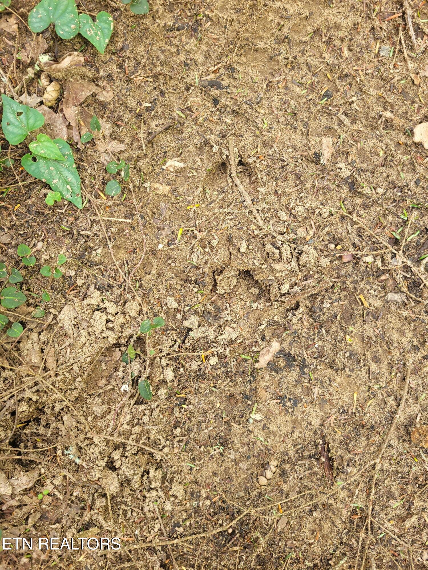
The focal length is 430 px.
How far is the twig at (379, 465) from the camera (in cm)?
53.8
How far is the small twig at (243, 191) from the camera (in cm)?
49.9
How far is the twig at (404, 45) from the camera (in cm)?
62.8
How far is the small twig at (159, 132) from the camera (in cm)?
60.1
